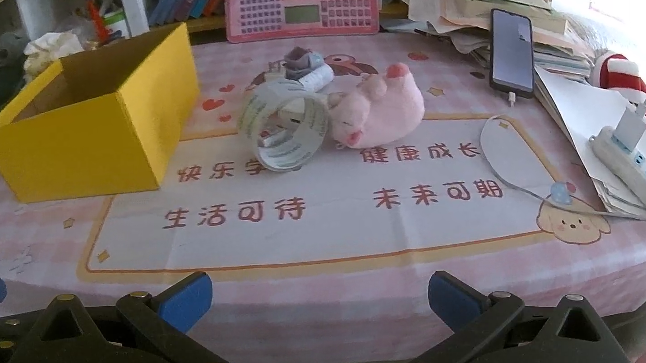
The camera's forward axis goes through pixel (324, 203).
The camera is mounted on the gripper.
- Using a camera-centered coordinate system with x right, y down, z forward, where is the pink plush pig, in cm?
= (6.1, -8.1, 32.0)
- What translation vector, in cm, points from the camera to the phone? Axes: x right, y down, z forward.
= (30.6, -22.2, 43.0)
